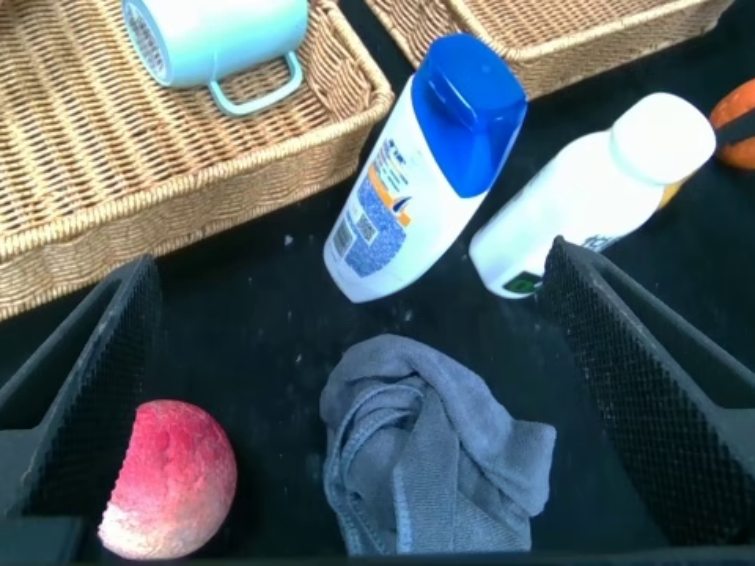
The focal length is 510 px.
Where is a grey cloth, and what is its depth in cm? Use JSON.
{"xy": [438, 466], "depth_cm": 22.4}
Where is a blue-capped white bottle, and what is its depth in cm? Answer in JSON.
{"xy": [449, 135], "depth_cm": 19.4}
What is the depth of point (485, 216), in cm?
37.4
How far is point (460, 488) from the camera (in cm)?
24.4
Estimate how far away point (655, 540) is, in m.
0.301
